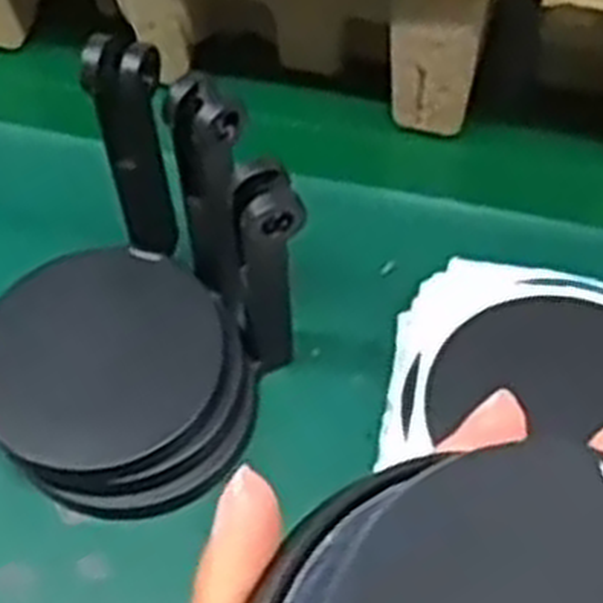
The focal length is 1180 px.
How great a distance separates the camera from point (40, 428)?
0.450 m

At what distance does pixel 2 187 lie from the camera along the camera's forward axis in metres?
0.540

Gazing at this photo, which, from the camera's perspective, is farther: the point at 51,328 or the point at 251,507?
the point at 51,328

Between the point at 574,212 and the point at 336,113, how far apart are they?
120 millimetres

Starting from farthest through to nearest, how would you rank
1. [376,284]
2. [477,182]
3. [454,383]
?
[477,182] → [376,284] → [454,383]

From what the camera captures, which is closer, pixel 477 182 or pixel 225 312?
pixel 225 312

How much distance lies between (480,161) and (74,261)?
7.80 inches

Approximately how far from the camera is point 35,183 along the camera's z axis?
1.765 ft

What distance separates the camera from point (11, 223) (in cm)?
53.0

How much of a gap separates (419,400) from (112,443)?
0.386 ft

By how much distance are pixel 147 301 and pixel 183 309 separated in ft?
0.050

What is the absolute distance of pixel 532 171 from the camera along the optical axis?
55.4cm

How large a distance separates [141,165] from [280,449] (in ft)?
0.411

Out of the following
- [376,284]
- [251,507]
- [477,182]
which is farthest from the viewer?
[477,182]

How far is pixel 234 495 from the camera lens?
198 mm

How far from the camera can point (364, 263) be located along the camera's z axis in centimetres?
50.5

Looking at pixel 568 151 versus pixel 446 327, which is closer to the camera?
pixel 446 327

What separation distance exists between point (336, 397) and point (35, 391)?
12.0 cm

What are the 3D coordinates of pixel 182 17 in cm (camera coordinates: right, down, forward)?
(-5.5, -13.1, 54.5)

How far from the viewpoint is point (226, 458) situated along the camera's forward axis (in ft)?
1.515

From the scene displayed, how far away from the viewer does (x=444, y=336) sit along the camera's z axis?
45.2 centimetres

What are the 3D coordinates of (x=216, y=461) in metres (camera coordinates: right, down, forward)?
(-0.033, 0.062, 0.460)

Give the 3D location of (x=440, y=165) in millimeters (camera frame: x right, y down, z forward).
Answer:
(65, -64, 557)
